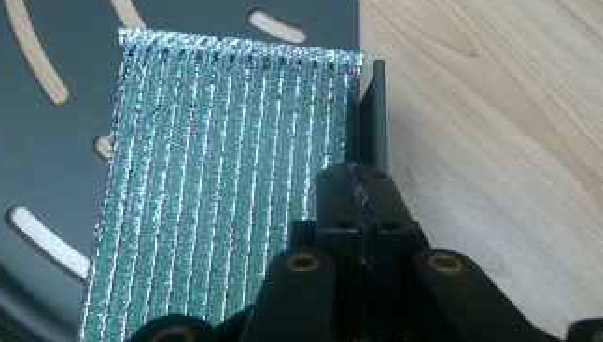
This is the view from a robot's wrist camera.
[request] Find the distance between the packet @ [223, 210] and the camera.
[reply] roughly 4.9 inches
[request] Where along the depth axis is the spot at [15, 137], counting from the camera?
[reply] roughly 6.2 inches
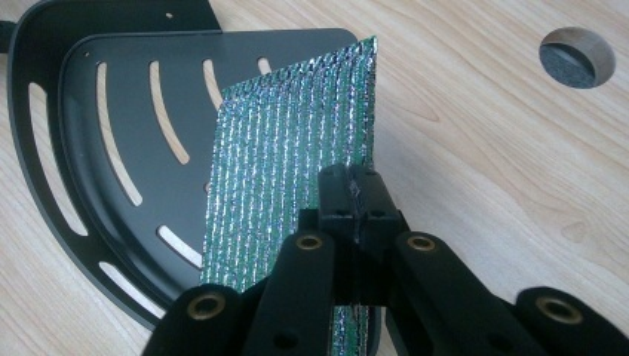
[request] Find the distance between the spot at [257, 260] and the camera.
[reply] roughly 6.0 inches
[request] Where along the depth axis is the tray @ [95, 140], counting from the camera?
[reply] roughly 8.8 inches
